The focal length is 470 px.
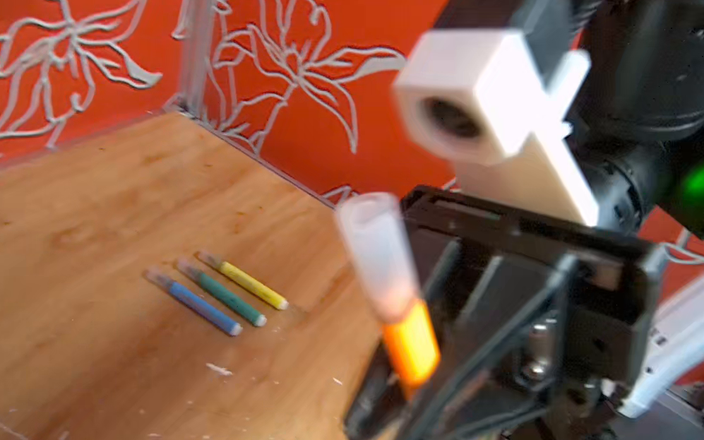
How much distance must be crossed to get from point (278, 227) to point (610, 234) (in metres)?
0.595

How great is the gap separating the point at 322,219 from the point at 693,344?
1.659 ft

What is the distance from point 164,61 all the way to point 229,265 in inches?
17.11

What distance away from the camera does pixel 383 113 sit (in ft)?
2.680

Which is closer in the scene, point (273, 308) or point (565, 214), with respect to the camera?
point (565, 214)

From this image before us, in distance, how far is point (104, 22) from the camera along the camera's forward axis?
27.82 inches

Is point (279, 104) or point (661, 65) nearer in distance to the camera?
point (661, 65)

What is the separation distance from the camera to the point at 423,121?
0.498 ft

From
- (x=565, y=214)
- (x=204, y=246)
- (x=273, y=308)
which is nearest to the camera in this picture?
(x=565, y=214)

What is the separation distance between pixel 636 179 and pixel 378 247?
158 millimetres

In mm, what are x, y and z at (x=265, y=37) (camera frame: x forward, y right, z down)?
(853, -156, -300)

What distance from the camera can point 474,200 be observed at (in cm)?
20.5

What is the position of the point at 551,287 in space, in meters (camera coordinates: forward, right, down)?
(0.163, 0.065, 0.021)

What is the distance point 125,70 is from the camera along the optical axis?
787 millimetres

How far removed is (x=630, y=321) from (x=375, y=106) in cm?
68.5

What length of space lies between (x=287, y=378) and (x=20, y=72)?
527 millimetres

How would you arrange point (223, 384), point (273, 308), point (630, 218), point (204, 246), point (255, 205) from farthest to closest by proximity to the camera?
point (255, 205) > point (204, 246) > point (273, 308) > point (223, 384) > point (630, 218)

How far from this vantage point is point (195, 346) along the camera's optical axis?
20.37 inches

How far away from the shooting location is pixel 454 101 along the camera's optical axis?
0.136m

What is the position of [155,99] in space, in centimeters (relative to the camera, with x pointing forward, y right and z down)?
(88.4, -37.3, -21.1)

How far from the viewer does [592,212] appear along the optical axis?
18.3 cm

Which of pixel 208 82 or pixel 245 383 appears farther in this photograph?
pixel 208 82

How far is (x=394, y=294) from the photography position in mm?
138
